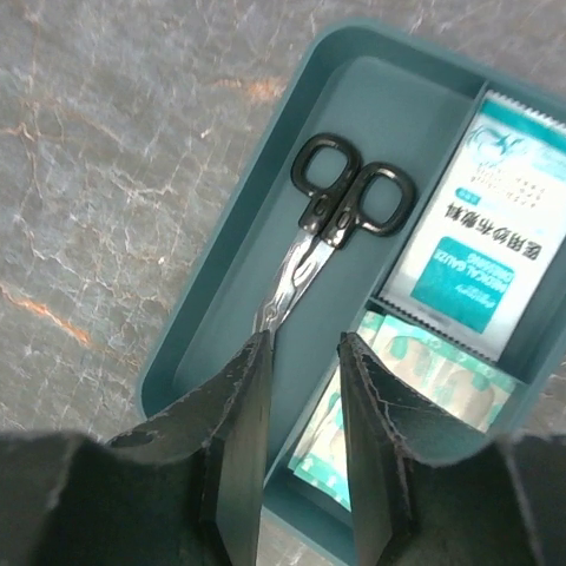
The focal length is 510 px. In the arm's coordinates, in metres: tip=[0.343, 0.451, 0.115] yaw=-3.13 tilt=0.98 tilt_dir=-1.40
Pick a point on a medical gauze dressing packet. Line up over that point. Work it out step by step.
Medical gauze dressing packet: pixel (526, 168)
Going straight down, the gripper lands at: (353, 333)
Error right in the image ≈ 0.078 m
Error up in the image ≈ 0.072 m
Image right, in the arm's axes = (cos(yaw), sin(yaw)) = (cos(-3.13), sin(-3.13)) = (-1.000, -0.012)
Image up, in the arm's axes = (-sin(yaw), cos(yaw)) = (0.012, -1.000)
Move = error right · image right + error up · image up = 0.078 · (-1.000, -0.012) + 0.072 · (0.012, -1.000) = (-0.077, -0.073) m
New position = tip + move = (0.343, 0.451) + (-0.077, -0.073) = (0.266, 0.378) m
Length of the move = √((-0.077)² + (-0.073)²) = 0.106 m
Lined up before the move (within 0.02 m)? 0.106 ≥ 0.02, so no
